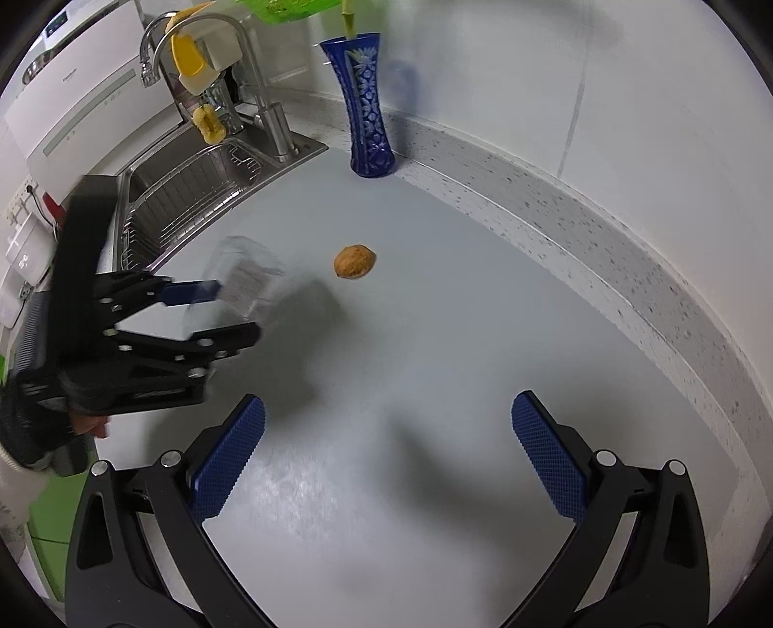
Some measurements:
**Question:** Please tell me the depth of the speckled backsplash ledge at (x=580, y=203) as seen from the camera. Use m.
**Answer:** 0.204 metres, roughly.

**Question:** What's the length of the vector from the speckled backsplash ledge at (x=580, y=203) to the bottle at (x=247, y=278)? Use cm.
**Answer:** That's roughly 27.0 centimetres.

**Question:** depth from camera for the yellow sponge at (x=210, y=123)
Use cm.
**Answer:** It's 41.8 centimetres away.

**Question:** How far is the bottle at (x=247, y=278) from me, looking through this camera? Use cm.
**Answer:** Around 18.2 centimetres.

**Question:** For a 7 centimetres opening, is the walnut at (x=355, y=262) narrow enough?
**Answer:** Yes.

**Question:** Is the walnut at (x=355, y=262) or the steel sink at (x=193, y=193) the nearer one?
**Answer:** the walnut

